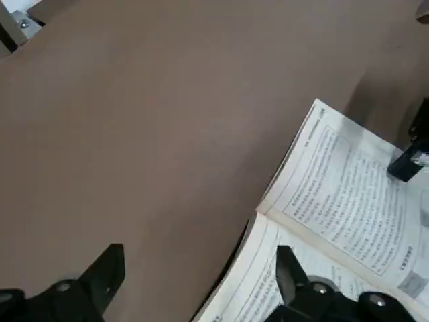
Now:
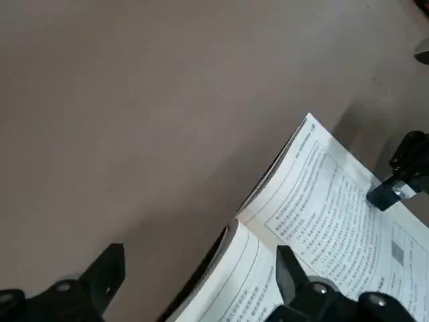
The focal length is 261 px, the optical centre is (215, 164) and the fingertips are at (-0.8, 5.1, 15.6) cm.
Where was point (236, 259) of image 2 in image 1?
[255, 251]
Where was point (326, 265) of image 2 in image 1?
[347, 241]
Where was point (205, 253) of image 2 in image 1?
[233, 246]
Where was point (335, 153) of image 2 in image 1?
[348, 134]
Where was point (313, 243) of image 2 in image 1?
[331, 223]
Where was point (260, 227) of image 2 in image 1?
[279, 215]
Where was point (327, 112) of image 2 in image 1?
[337, 91]
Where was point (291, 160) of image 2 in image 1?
[301, 150]
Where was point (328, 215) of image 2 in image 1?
[344, 194]
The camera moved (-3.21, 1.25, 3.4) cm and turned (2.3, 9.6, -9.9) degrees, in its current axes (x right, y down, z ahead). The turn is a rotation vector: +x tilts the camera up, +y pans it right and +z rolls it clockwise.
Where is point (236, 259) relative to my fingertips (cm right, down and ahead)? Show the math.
Same point in image 1: (255, 251)
Lens distortion: small
Without the rotation = (255, 251) rotated by (-2.3, -9.6, 9.9) degrees = (195, 264)
Shift in x = 195 - 236 = -41 px
Pixels from centre = 195 - 215 = -20 px
Depth = (focal length * move right - pixels from centre * move ahead) / shift = (261 * (-3.21) - (-20) * 3.4) / (-41) = (-837.81 - (-68)) / (-41) = -769.81 / (-41) = 18.8 cm
Right of the camera = (x - centre x) * depth / focal length = (236 - 215) * 18.8 / 261 = 1.5 cm
Down from the camera = (y - centre y) * depth / focal length = (259 - 164) * 18.8 / 261 = 6.8 cm
From the fingertips = (right, down, depth) - fingertips = (1.5, 6.8, 18.8) - (-0.8, 5.1, 15.6) = (2.3, 1.7, 3.2) cm
If I closed now, would that point be between the fingertips? no
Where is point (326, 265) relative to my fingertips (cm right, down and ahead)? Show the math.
Same point in image 1: (347, 241)
Lens distortion: small
Without the rotation = (347, 241) rotated by (-2.3, -9.6, 9.9) degrees = (283, 264)
Shift in x = 283 - 326 = -43 px
Pixels from centre = 283 - 215 = 68 px
Depth = (focal length * move right - pixels from centre * move ahead) / shift = (261 * (-3.21) - 68 * 3.4) / (-43) = (-837.81 - 231.2) / (-43) = -1069.01 / (-43) = 24.9 cm
Right of the camera = (x - centre x) * depth / focal length = (326 - 215) * 24.9 / 261 = 10.6 cm
Down from the camera = (y - centre y) * depth / focal length = (265 - 164) * 24.9 / 261 = 9.6 cm
From the fingertips = (right, down, depth) - fingertips = (10.6, 9.6, 24.9) - (-0.8, 5.1, 15.6) = (11.4, 4.5, 9.3) cm
If I closed now, would that point be between the fingertips? no
